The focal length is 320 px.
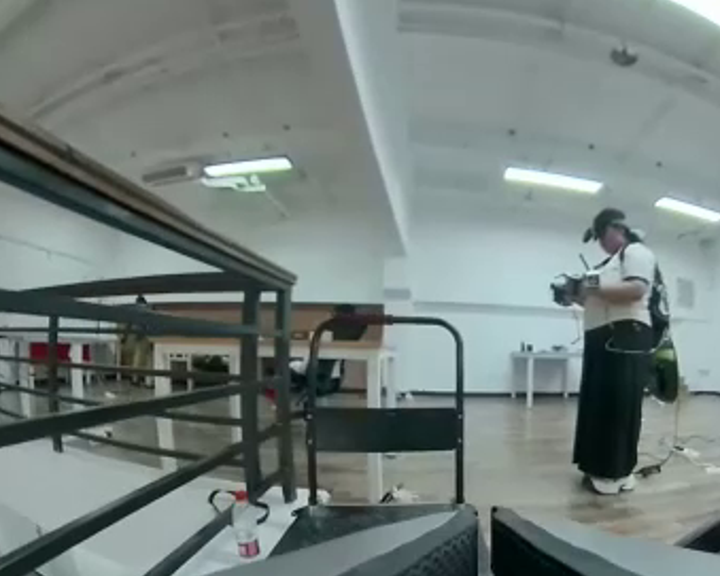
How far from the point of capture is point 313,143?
441.4cm

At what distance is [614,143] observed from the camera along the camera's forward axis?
3109mm

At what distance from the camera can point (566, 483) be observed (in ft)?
4.014

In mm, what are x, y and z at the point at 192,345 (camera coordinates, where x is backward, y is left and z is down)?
(-1541, 797, 240)

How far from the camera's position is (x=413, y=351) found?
4.797m

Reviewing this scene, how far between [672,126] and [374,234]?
435.1cm

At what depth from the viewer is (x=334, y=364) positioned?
8.890 ft

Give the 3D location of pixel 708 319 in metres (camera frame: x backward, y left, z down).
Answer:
(-3.519, -6.084, 0.282)

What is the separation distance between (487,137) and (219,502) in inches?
171.79

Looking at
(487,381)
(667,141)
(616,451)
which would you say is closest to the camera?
(616,451)

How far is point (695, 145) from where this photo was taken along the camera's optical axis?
247.3 centimetres

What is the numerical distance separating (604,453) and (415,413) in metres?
1.071

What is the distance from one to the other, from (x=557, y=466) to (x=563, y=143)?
12.677ft

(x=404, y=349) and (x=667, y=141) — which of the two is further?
(x=404, y=349)

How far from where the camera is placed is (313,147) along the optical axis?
451.2 centimetres

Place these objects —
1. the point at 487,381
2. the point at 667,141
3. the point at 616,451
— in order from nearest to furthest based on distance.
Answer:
the point at 616,451 → the point at 667,141 → the point at 487,381

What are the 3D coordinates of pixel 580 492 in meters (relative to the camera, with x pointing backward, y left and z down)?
(-1.097, -1.017, 0.996)

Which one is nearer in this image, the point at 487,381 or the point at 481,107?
the point at 481,107

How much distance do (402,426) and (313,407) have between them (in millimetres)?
291

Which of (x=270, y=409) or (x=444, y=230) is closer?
(x=270, y=409)

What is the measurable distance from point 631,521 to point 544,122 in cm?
402.4

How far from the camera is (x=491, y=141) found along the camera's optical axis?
12.357 ft

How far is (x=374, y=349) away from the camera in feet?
4.563
